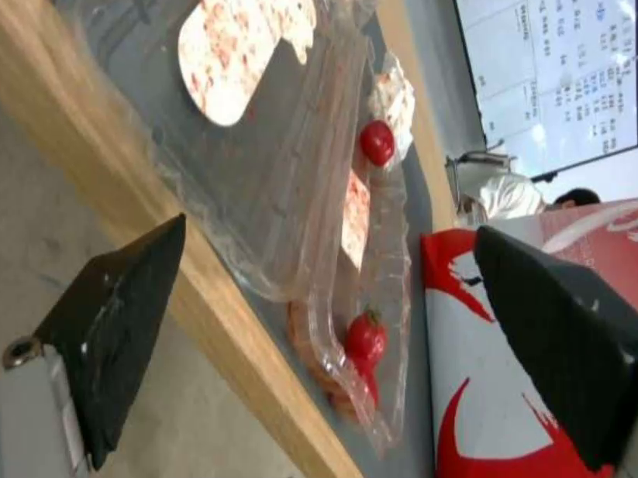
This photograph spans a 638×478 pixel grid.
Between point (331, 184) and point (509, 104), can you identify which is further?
point (509, 104)

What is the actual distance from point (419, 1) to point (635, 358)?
3.070 m

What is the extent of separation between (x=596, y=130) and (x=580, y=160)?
0.217 meters

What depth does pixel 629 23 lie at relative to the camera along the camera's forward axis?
2.498 m

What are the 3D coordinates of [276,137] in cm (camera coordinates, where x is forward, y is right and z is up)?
(19.2, -2.2, 3.9)

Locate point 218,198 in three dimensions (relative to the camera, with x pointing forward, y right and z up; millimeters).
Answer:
(147, -40, 12)

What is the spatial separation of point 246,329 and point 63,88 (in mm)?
92

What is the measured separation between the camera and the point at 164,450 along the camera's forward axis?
0.924 meters

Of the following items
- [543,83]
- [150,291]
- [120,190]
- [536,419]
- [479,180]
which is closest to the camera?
[150,291]

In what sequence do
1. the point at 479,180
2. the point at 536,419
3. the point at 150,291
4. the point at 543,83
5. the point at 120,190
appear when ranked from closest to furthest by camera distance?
the point at 150,291
the point at 120,190
the point at 536,419
the point at 479,180
the point at 543,83

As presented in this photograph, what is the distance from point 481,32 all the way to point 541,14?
36.3 centimetres

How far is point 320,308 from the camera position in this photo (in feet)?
0.512

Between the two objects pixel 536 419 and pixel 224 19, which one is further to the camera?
pixel 536 419

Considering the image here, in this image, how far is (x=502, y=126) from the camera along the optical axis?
3.055 m

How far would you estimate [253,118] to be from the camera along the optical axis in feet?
0.579

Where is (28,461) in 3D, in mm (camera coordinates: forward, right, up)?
(55, -45, -26)

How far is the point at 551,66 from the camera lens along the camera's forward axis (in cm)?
273.2

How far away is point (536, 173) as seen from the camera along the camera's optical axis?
3.239m

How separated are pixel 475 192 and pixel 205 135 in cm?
220.6

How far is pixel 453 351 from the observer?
0.387 meters

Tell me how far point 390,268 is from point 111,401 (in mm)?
203

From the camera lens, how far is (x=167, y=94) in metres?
0.134

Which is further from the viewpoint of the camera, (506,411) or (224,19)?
(506,411)
